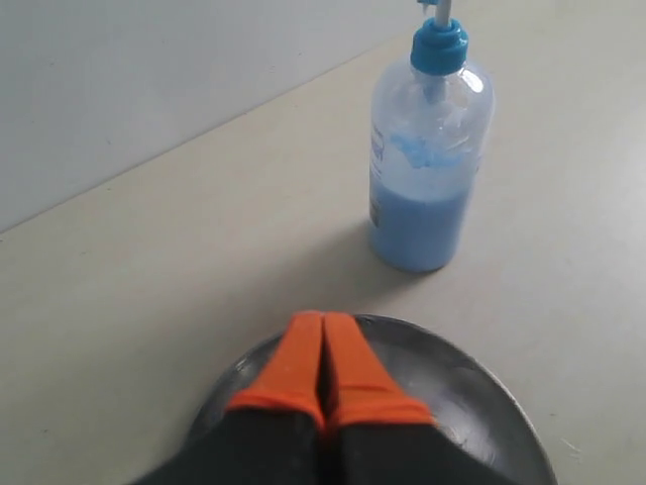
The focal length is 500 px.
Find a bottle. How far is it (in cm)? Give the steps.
Location: (431, 98)
Edge pixels: (371, 120), (481, 150)
Apparent size = √((481 − 371)² + (150 − 120)²) = 114 px
True size ≈ 8.2 cm
Depth = focal length × true size / apparent size = 500 × 8.2 / 114 = 36.0 cm
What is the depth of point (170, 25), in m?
0.481
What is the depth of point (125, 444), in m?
0.383
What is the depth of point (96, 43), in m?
0.450
